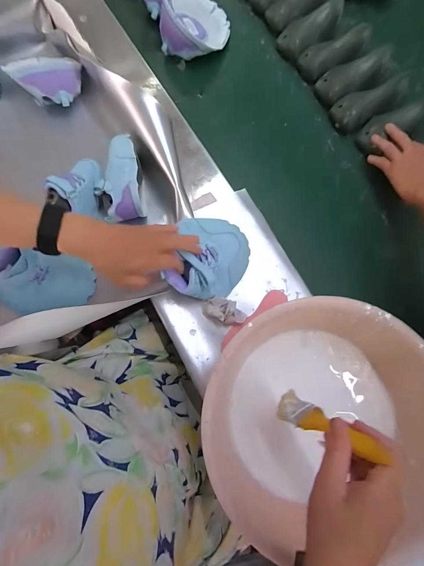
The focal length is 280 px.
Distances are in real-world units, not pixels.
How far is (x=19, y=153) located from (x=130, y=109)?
0.346 m

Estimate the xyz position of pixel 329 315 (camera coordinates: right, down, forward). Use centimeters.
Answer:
(17.0, 4.8, 39.0)

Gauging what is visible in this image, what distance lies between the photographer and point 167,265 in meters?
0.429

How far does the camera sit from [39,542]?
160 millimetres

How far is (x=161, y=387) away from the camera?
18.86 inches

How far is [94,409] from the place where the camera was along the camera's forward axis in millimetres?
265

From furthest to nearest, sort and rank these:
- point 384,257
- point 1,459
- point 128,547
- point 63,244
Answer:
point 384,257, point 63,244, point 128,547, point 1,459

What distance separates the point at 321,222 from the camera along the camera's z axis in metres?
0.587

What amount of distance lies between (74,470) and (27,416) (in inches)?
2.11

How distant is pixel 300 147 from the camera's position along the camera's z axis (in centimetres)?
59.7

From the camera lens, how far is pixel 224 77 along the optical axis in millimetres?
670

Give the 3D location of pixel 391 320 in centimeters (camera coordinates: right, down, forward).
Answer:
(23.5, 5.1, 34.9)

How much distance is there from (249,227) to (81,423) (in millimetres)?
413

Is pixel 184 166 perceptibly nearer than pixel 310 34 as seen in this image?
Yes

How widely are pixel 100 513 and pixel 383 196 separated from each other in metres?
0.663

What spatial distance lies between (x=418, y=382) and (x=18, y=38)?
97.7cm

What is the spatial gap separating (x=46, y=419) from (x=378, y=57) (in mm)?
844

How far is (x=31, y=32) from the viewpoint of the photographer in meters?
0.642

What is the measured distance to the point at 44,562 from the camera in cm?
15.9

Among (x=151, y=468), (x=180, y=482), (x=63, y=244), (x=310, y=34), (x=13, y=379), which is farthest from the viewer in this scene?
(x=310, y=34)

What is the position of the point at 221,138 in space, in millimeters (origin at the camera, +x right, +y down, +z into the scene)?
(24, -308, 620)

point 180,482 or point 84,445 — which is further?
point 180,482

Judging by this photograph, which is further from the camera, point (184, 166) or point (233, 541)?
point (184, 166)
